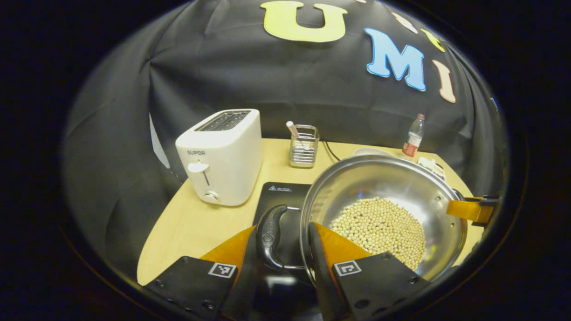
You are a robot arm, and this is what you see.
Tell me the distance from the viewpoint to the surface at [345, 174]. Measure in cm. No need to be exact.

21

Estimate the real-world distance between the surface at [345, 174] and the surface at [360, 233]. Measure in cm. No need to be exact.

11

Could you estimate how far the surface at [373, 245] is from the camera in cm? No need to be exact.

15

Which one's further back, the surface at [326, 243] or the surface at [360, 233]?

surface at [360, 233]

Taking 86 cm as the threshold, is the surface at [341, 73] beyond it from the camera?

No.

